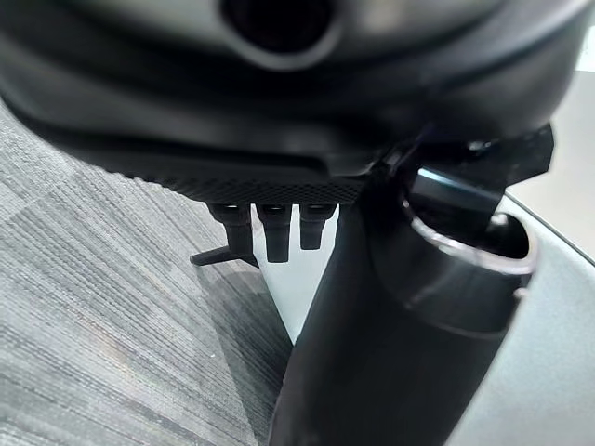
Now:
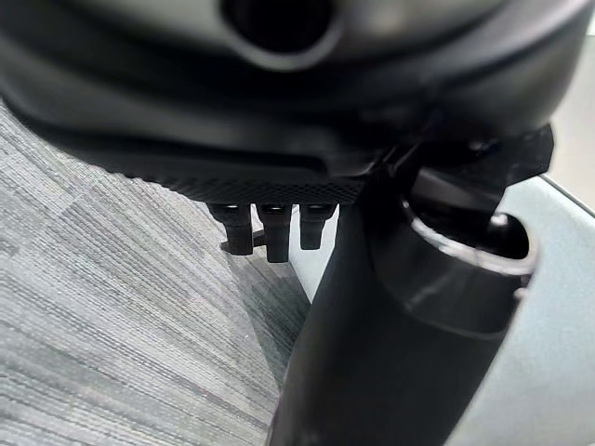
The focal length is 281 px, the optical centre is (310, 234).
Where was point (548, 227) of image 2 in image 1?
hidden
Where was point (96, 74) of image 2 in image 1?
on the gripper
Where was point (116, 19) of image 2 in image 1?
on the gripper
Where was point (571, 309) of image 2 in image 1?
[544, 329]
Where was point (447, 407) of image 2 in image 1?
on the gripper
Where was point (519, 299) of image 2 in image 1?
on the gripper
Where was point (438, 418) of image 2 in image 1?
on the gripper
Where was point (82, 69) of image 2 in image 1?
on the gripper
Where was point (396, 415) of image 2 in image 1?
on the gripper
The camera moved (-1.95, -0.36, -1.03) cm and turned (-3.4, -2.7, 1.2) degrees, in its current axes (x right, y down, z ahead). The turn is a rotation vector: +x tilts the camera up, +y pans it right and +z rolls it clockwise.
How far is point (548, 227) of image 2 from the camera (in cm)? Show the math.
Same point in image 1: hidden, so can't triangulate
Estimated depth ≈ 38.3 cm
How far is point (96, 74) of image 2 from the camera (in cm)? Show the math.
Same point in image 1: it moves with the camera, so can't triangulate
Estimated depth ≈ 4.6 cm
